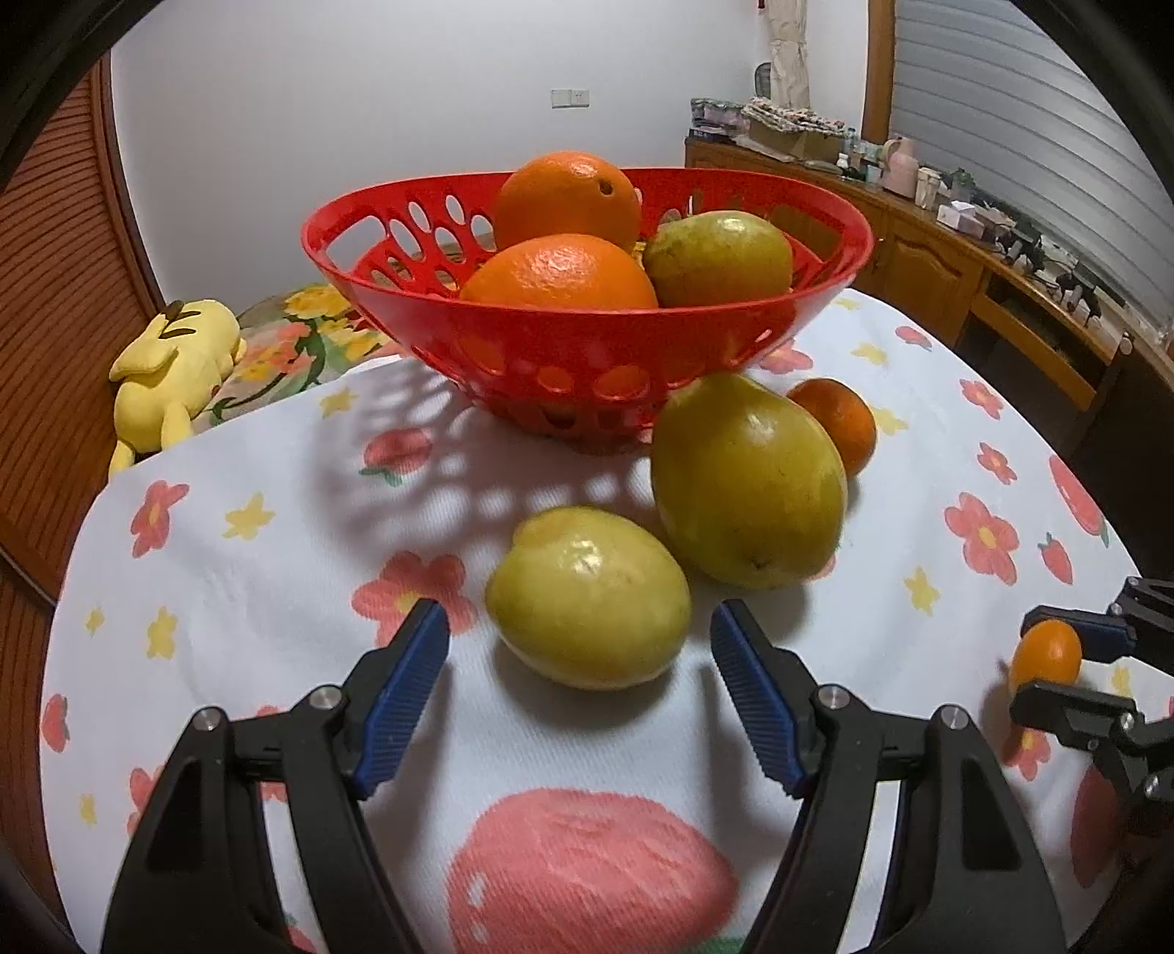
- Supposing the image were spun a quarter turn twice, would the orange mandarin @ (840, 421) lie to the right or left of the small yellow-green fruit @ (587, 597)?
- Left.
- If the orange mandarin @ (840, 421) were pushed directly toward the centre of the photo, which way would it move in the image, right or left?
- Left.
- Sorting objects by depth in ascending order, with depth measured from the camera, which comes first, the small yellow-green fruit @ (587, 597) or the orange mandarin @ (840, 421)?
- The small yellow-green fruit.
